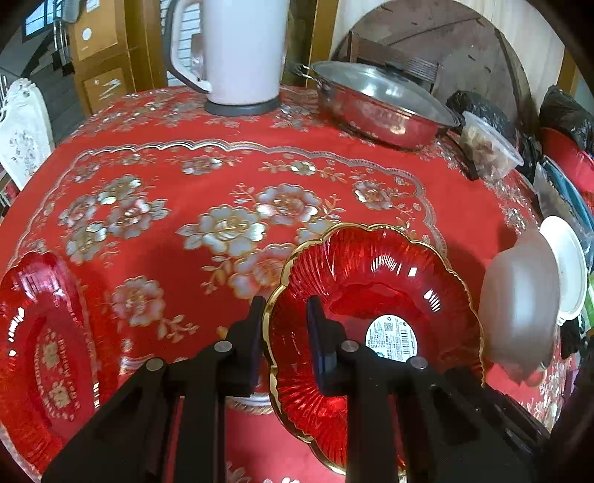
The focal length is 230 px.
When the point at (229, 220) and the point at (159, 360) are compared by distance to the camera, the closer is the point at (159, 360).
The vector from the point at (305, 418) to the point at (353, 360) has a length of 4 cm.
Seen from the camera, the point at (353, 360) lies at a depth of 7 cm.
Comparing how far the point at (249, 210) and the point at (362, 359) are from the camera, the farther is the point at (249, 210).
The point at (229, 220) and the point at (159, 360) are 15 cm apart.
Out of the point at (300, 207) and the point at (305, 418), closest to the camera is the point at (305, 418).
